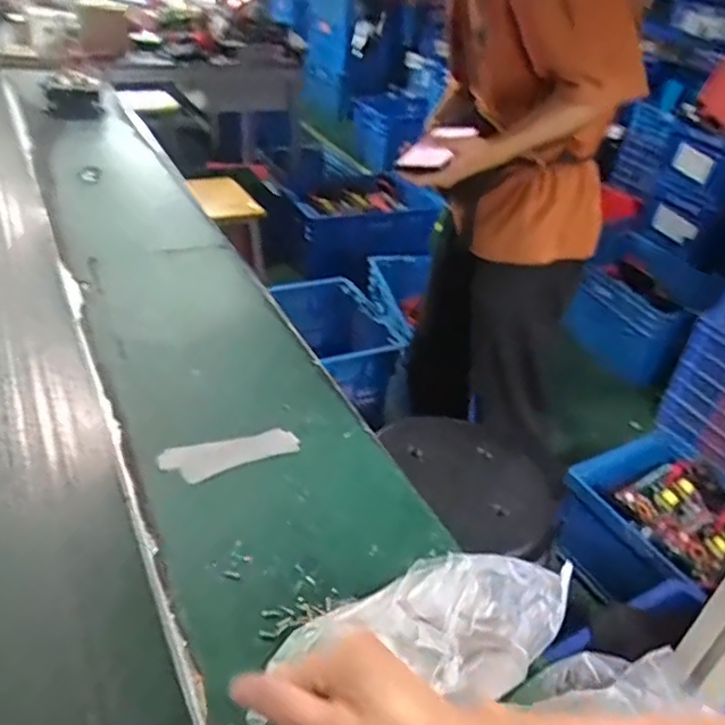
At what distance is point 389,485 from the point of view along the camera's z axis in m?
0.726

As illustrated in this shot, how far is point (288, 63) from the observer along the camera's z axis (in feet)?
8.000

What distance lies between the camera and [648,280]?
2305 millimetres

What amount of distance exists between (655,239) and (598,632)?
181.7 cm

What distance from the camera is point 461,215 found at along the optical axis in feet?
3.799

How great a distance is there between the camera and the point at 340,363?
5.706 ft

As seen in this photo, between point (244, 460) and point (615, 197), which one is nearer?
point (244, 460)

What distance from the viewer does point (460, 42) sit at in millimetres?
1115

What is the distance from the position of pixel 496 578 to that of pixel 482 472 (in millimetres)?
624

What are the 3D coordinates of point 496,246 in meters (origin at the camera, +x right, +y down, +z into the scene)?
(0.251, -0.219, 1.229)

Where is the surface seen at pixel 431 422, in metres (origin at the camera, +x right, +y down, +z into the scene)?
(0.124, 0.108, 1.181)

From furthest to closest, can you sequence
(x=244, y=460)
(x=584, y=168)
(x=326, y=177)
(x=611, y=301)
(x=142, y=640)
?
(x=326, y=177) → (x=611, y=301) → (x=584, y=168) → (x=244, y=460) → (x=142, y=640)

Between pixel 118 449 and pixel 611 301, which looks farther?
pixel 611 301

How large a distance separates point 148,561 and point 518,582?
1.107ft

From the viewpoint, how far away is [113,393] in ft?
2.624

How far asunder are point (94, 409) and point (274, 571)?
1.024 ft

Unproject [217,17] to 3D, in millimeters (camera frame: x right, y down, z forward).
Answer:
(-472, -1124, 2128)

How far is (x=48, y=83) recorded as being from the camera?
5.044ft

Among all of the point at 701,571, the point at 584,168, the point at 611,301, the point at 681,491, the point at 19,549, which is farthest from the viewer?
the point at 611,301

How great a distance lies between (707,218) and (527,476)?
1.693 m

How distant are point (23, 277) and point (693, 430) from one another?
1.794 metres

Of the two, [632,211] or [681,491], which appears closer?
[681,491]

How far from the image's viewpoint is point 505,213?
1.156 metres
